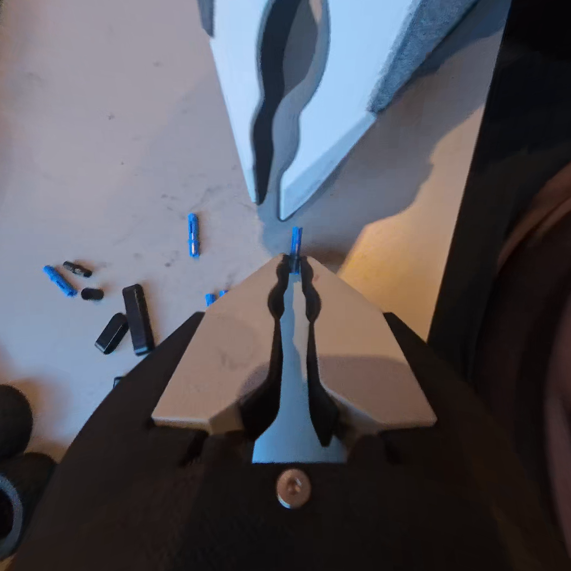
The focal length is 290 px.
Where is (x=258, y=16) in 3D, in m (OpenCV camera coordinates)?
(-0.008, -0.084, 0.091)

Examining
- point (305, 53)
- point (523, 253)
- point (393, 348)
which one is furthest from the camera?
point (523, 253)

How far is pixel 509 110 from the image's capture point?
0.222 m

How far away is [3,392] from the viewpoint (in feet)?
0.560

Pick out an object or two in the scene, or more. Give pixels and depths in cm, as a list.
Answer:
- blue pin [295,238]: 14.8 cm

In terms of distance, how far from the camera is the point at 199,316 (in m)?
0.095

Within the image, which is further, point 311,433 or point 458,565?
point 311,433

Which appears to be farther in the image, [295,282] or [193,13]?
[193,13]

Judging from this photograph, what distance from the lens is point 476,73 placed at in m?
0.147

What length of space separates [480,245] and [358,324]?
0.177m

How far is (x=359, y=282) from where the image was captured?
148 mm

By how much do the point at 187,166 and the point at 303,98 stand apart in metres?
0.078

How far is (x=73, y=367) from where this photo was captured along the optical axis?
17.4 cm

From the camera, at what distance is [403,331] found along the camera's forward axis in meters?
0.086

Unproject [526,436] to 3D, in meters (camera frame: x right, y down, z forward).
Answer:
(0.138, 0.086, 0.160)

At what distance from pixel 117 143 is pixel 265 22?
133 mm

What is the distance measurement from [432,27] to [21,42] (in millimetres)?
272

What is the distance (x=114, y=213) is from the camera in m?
0.179
